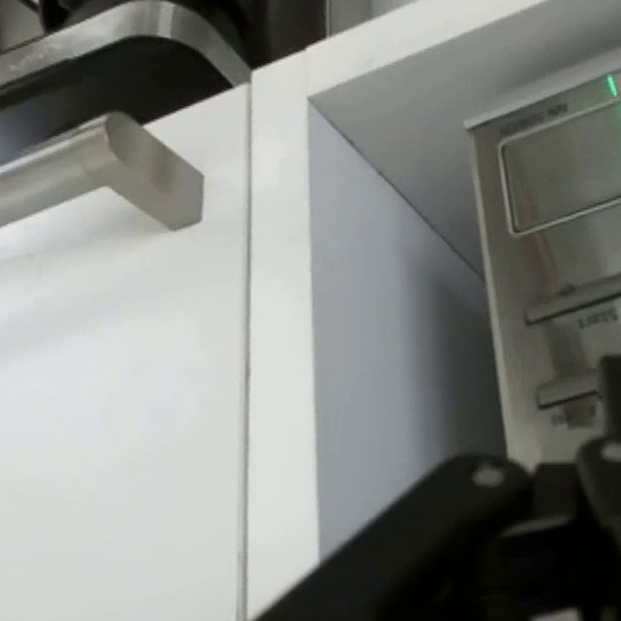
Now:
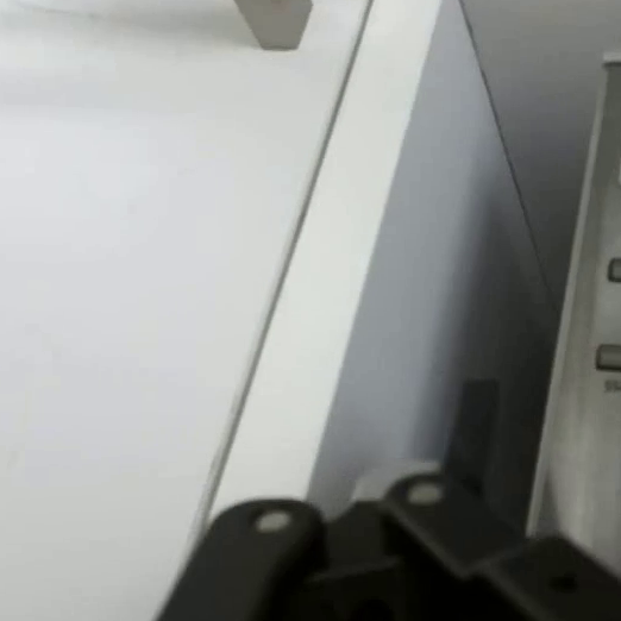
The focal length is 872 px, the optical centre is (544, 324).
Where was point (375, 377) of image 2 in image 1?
[357, 484]
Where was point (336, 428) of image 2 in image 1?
[329, 545]
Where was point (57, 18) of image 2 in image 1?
[1, 268]
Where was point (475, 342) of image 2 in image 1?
[463, 411]
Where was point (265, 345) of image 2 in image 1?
[248, 492]
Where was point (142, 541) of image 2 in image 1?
out of view
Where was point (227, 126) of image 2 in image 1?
[164, 310]
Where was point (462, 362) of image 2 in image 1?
[454, 435]
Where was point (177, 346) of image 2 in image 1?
[176, 520]
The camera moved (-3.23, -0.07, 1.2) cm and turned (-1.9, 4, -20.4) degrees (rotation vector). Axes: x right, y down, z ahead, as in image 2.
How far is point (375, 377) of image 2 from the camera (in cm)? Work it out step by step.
Match in image 1: (357, 484)
Lens distortion: small
Without the rotation = (357, 484) rotated by (1.9, -4, 20.4) degrees = (254, 371)
Disparity in x = 254 - 375 = -121 px
Pixels from centre = 254 - 544 = -290 px
Depth = (focal length · move right - pixels from centre · move ahead) / disparity = (872 · (-3.23) - (-290) · 1.2) / (-121) = (-2816.56 - (-348)) / (-121) = -2468.56 / (-121) = 20.4 cm
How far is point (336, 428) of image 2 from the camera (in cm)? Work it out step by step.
Match in image 1: (329, 545)
Lens distortion: small
Without the rotation = (329, 545) rotated by (1.9, -4, 20.4) degrees = (206, 419)
Disparity in x = 206 - 336 = -130 px
Pixels from centre = 206 - 544 = -338 px
Depth = (focal length · move right - pixels from centre · move ahead) / disparity = (872 · (-3.23) - (-338) · 1.2) / (-130) = (-2816.56 - (-405.6)) / (-130) = -2410.96 / (-130) = 18.5 cm
